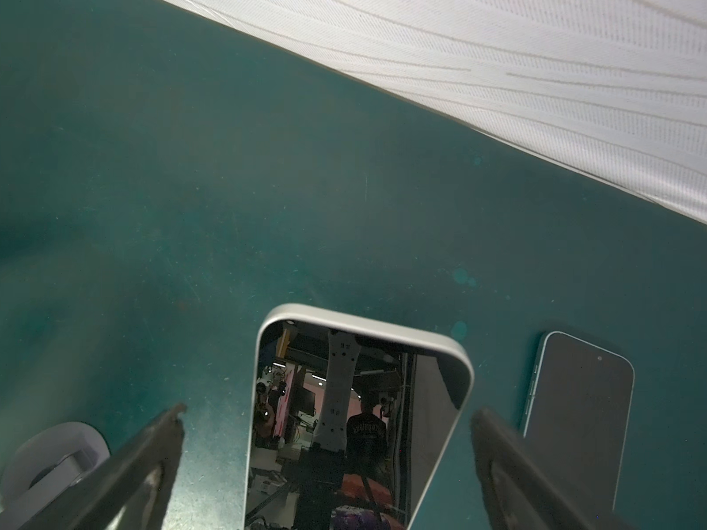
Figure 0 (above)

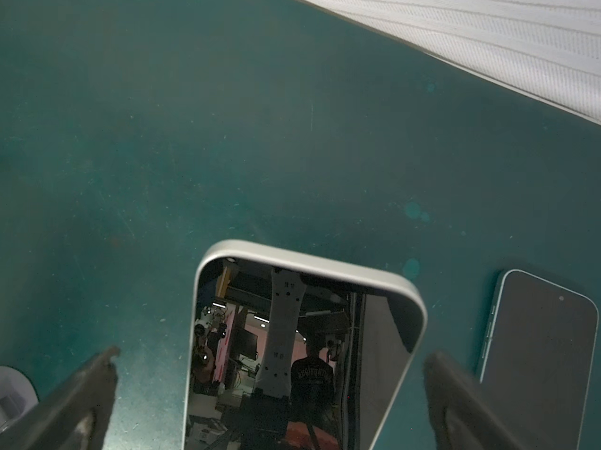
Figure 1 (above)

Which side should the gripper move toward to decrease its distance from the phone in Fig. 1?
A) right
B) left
A
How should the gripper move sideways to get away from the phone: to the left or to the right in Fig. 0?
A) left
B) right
A
